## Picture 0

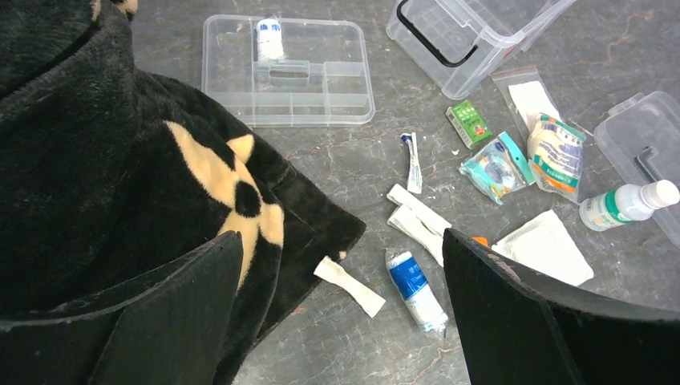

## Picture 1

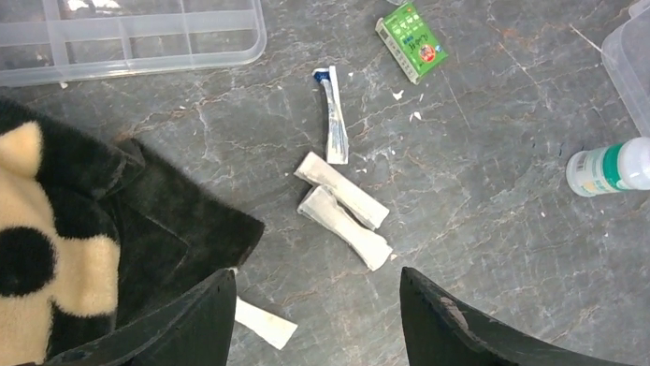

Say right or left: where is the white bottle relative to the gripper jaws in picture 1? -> Right.
